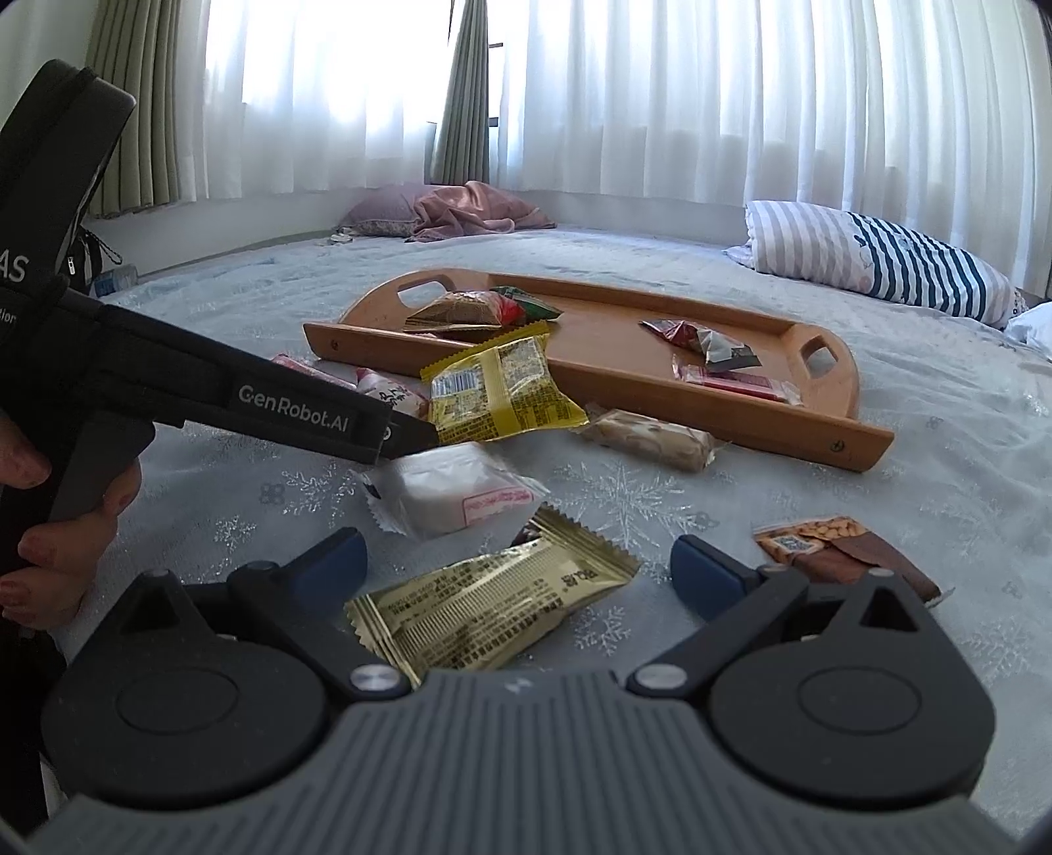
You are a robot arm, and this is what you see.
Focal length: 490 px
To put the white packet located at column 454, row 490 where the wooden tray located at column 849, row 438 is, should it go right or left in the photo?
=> right
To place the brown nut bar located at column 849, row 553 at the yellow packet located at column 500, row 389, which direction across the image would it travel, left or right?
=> left
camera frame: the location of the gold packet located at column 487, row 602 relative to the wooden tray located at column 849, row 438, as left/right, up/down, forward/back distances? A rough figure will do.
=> left 7 inches, down 2 inches and back 3 inches
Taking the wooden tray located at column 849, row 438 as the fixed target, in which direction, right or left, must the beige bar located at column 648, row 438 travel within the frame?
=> right
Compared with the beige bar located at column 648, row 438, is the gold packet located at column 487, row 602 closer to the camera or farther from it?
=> closer
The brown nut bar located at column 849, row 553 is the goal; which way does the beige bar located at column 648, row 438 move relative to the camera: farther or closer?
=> closer
